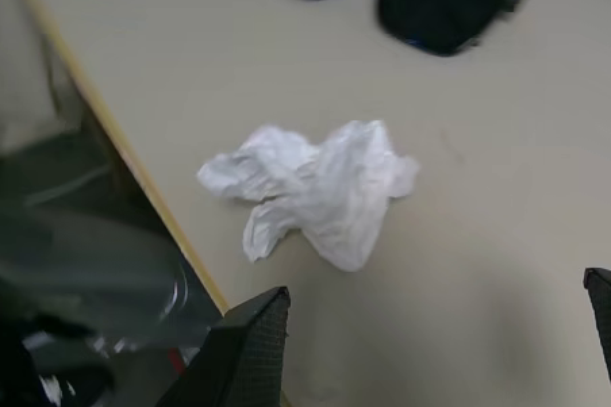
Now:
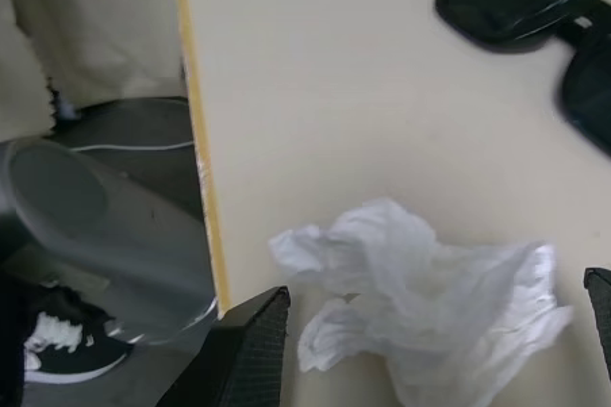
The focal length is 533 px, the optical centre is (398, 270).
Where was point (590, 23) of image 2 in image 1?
out of view
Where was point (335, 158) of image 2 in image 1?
[223, 118]
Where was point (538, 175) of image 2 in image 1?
[378, 82]
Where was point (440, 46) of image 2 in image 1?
[275, 8]
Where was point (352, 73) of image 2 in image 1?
[213, 51]
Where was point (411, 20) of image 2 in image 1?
out of view
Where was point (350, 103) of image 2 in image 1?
[220, 74]
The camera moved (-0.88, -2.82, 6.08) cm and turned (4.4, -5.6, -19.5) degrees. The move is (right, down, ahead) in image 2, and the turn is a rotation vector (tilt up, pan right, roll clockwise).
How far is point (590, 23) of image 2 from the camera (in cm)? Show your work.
Same point in image 1: out of view, so can't triangulate
Depth ≈ 22.1 cm
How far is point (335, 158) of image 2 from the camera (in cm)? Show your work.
Same point in image 1: (223, 118)
Lens distortion: small
Corrected for the turn = (223, 118) rotated by (-4.4, 5.6, 19.5) degrees = (332, 125)
Parallax in y = 125 − 158 = -33 px
Pixels from centre = 125 − 270 = -145 px
Depth = (focal length × move down − pixels from centre × move ahead) ÷ parallax = (533 × (-2.82) − (-145) × 6.08) ÷ (-33) = (-1503.06 − (-881.6)) ÷ (-33) = -621.46 ÷ (-33) = 18.8 cm
